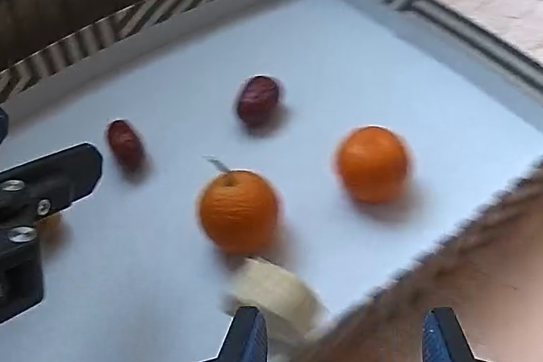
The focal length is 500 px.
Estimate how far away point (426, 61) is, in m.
0.275
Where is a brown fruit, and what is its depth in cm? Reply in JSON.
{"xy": [258, 98], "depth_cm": 23.3}
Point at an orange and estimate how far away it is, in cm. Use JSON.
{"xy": [370, 160], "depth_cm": 19.7}
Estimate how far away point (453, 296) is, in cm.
18.6
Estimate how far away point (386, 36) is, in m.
0.291
